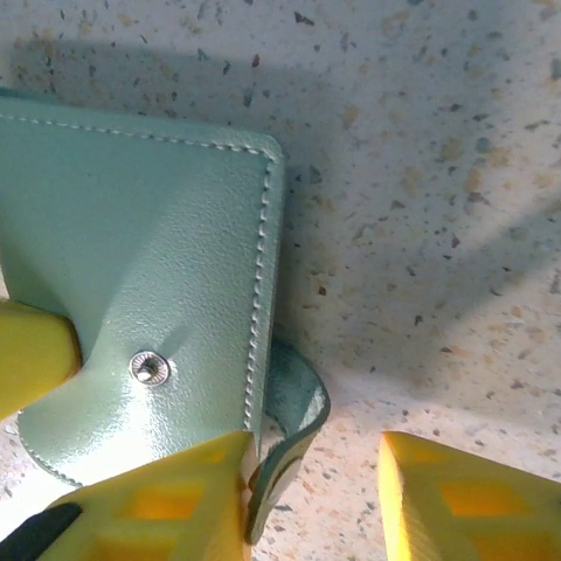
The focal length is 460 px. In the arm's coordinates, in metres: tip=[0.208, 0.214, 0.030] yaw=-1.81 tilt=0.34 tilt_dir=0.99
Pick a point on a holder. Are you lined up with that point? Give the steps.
Holder: at (133, 222)
Where the gripper would land: (335, 416)
Error right in the picture ≈ -0.041 m
Error up in the picture ≈ 0.046 m
Picture right, in the arm's axes = (cos(yaw), sin(yaw)) = (cos(-1.81), sin(-1.81)) = (-0.237, -0.972)
Picture up, in the arm's axes = (-sin(yaw), cos(yaw)) = (0.972, -0.237)
Move = error right * picture right + error up * picture up = -0.041 * (-0.237, -0.972) + 0.046 * (0.972, -0.237) = (0.054, 0.029) m
Goal = tip + move = (0.208, 0.214) + (0.054, 0.029) = (0.262, 0.243) m
Distance to move = sqrt(0.054^2 + 0.029^2) = 0.061 m
Lined up (within 0.02 m)? 0.061 >= 0.02, so no
